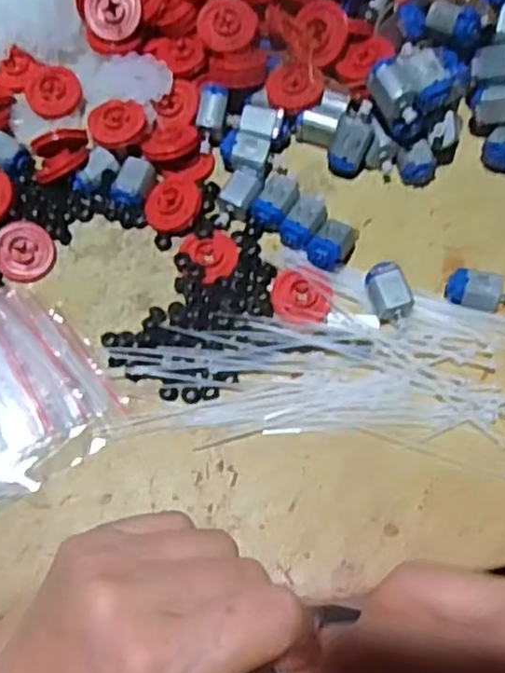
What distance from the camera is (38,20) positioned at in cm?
42.1

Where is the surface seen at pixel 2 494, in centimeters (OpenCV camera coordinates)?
(-12.6, 8.0, 33.6)

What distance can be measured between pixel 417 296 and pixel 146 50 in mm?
218

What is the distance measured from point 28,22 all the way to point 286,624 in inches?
14.67

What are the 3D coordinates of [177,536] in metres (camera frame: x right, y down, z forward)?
(-0.026, 0.069, 0.229)

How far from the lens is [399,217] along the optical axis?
40.6 centimetres

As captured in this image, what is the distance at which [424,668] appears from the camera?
0.654 feet

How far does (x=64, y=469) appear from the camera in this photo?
0.341 meters

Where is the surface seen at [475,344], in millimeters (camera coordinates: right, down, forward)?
(118, 5, 368)

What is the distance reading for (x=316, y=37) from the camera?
41.1 cm

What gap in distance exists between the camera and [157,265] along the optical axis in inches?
15.36

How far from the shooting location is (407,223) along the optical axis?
0.404 meters

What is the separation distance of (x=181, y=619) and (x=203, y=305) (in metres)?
0.206

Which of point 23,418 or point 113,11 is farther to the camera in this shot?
point 113,11

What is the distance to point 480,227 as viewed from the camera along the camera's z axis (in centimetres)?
40.0

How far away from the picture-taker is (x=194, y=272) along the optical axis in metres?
0.382

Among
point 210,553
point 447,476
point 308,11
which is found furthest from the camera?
point 308,11

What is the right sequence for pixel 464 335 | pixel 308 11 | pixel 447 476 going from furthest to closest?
pixel 308 11, pixel 464 335, pixel 447 476

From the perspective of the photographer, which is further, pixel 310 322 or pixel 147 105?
pixel 147 105

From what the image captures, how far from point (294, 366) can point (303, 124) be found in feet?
0.477

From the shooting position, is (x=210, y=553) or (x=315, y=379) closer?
(x=210, y=553)

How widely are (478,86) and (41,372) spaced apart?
11.42 inches

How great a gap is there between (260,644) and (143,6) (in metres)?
0.370
